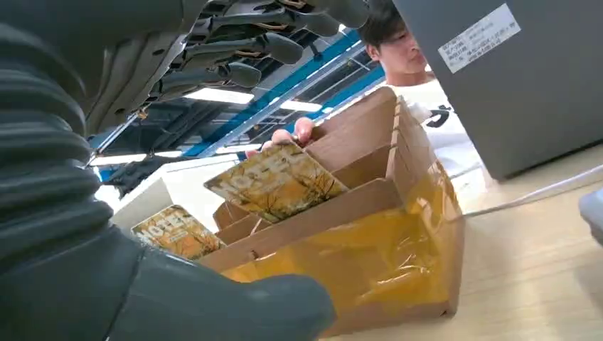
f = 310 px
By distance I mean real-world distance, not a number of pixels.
the spot at 468,79 → the spot at 422,17 length:
8 cm
farther target (the spot at 371,313, the spot at 563,141):
the spot at 563,141
the spot at 422,17 depth estimate:
29 cm
d(the spot at 371,313, the spot at 536,59):
28 cm
lens-to-spot at 549,146 distance:
30 cm
depth to the spot at 584,87:
27 cm
